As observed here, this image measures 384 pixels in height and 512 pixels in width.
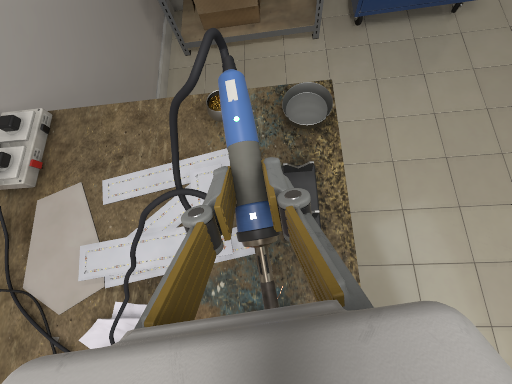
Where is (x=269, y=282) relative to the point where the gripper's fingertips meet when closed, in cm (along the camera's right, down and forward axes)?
(1.4, 6.5, -0.3)

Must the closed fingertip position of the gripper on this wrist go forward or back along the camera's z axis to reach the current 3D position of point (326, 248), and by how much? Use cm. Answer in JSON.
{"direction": "back", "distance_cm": 7.4}

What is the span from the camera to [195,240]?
111 mm

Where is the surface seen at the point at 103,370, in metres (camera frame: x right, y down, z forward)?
(-0.030, 0.035, 0.048)

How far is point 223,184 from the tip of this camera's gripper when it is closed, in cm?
2.3

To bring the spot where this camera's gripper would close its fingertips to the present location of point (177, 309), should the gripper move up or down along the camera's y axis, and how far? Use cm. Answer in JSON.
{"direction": "down", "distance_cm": 4.6}

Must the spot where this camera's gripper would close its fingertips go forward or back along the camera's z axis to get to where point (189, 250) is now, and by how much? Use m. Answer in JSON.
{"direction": "back", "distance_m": 0.068}

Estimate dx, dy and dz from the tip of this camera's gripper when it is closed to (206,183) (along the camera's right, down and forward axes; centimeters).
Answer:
(-10.6, -1.6, 38.0)

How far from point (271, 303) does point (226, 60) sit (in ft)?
0.59

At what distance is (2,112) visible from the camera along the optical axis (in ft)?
2.19

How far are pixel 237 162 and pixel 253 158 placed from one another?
0.01 meters

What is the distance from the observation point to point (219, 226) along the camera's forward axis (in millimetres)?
147

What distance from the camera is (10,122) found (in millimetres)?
601

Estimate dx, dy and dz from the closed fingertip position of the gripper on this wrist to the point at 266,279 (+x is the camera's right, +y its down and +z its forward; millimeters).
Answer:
(12, 63, -3)

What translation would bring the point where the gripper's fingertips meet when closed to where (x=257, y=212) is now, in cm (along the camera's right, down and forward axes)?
(0.6, 1.7, -0.7)

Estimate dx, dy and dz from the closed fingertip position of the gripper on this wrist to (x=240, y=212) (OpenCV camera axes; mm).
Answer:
(-6, 17, -3)

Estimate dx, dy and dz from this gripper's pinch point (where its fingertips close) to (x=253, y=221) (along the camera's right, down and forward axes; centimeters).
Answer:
(0.3, 2.3, -0.8)

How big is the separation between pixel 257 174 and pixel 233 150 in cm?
2.5

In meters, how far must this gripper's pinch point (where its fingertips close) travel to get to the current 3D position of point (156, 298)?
0.10

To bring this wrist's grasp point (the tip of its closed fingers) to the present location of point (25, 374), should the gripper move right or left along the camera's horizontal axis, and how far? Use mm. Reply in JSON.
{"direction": "left", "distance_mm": 42}
